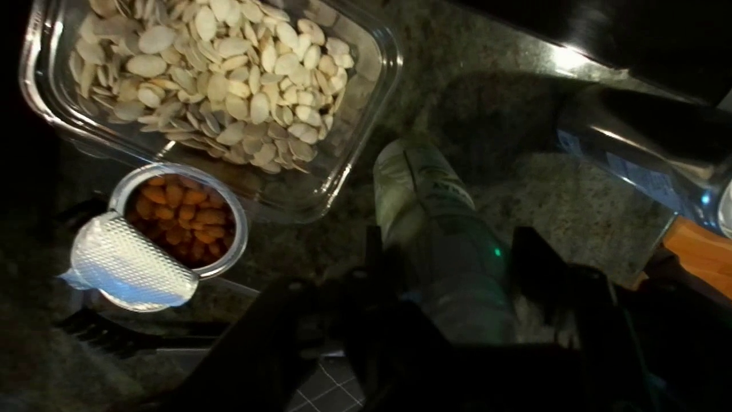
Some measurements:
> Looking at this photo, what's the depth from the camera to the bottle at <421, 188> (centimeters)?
Around 19.4 cm.
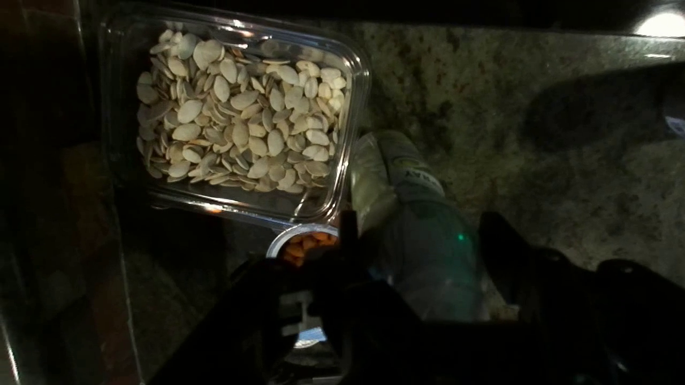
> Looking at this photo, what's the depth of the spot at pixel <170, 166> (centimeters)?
Around 28.9 cm.
